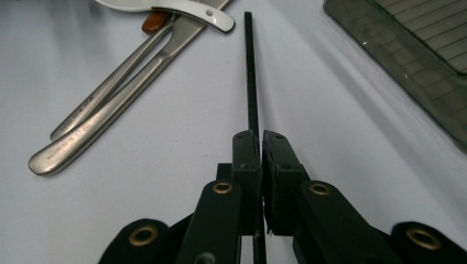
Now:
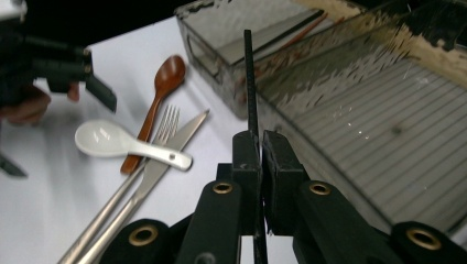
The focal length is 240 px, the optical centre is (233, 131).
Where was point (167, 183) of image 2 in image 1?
[202, 46]
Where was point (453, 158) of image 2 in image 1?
out of view
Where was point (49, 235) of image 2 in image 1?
[55, 92]
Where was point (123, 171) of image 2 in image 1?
[146, 29]
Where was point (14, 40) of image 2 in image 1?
moved
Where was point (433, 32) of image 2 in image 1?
out of view
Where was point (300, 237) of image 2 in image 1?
on the gripper
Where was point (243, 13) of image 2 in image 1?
out of view
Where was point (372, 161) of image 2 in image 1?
out of view
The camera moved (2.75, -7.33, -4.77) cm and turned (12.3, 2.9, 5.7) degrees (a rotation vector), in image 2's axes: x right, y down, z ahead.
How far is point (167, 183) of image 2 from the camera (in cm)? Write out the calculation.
In image 1: (202, 46)
Lens distortion: small
Corrected for the turn = (202, 46) rotated by (-12.3, -2.9, -5.7) degrees = (186, 104)
Shift in y = 104 − 183 = -79 px
Pixels from centre = 104 − 131 = -27 px
Depth = (focal length × move down − pixels from centre × move ahead) ÷ shift = (240 × (-7.33) − (-27) × (-4.77)) ÷ (-79) = (-1759.2 − 128.79) ÷ (-79) = -1887.99 ÷ (-79) = 23.9 cm
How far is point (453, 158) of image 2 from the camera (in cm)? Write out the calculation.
In image 1: out of view, so can't triangulate
Depth ≈ 22.3 cm
